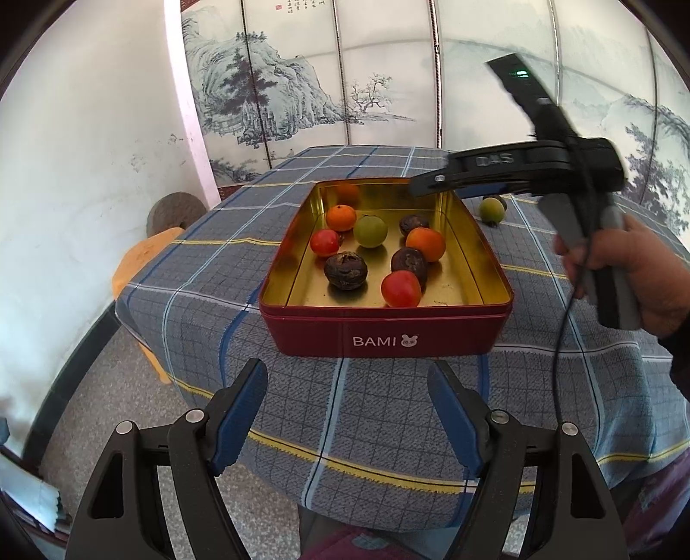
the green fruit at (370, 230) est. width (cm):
3.5
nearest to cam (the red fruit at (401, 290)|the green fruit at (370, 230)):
red fruit
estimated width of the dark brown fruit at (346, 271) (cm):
3.6
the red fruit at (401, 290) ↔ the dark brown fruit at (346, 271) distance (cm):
5.3
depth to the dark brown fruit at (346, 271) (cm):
22.9
